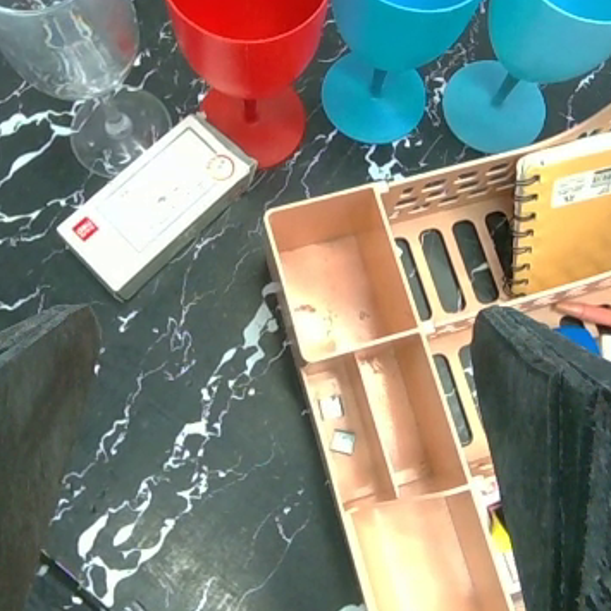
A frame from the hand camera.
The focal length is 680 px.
Question: Would the notebook get closer to the centre if the camera's view shifted right?
Answer: Yes

Question: Where, right or left, would the small white box @ x=178, y=188 be in a top-bottom flipped copy of the picture?
Answer: Left

